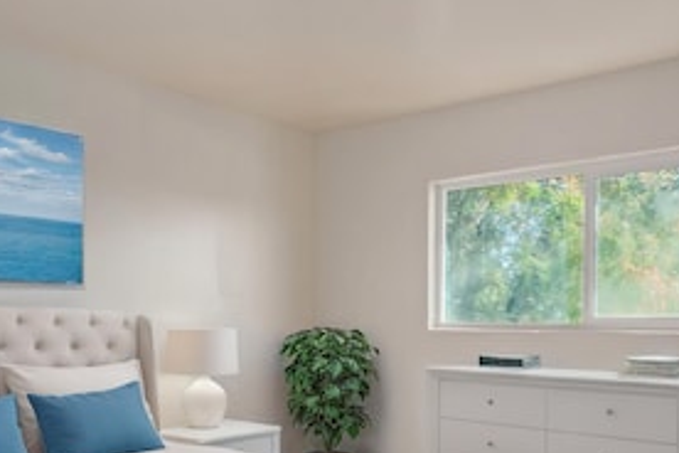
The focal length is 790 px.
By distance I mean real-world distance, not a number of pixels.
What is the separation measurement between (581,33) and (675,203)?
1.03 meters

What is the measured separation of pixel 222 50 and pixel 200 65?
244 mm

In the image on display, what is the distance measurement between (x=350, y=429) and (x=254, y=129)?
189 cm

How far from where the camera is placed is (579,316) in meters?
4.26

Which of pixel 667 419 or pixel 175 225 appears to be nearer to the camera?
pixel 667 419

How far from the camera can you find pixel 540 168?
4.45m

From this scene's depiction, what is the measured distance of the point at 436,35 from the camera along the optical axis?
3.61 m

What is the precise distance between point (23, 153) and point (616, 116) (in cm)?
287

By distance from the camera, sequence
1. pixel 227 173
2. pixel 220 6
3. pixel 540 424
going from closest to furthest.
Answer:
pixel 220 6 → pixel 540 424 → pixel 227 173

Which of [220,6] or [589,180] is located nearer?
[220,6]

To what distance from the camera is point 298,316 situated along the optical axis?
5.07m

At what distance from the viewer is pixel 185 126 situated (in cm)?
437

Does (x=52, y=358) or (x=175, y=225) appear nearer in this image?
(x=52, y=358)

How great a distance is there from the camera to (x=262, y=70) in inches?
158

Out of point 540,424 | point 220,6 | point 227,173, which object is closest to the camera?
point 220,6

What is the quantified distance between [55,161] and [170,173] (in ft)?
2.42

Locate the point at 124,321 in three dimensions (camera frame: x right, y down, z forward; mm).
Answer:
(-1061, 465, 3776)

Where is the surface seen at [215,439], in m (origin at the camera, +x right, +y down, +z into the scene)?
(-0.59, 1.01, 3.63)

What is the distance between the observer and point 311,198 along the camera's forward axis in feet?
17.3

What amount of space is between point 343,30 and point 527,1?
29.5 inches

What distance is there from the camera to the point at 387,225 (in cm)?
495

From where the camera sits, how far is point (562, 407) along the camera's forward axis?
3730mm

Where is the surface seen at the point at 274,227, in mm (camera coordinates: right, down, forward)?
(-416, 17, 4921)
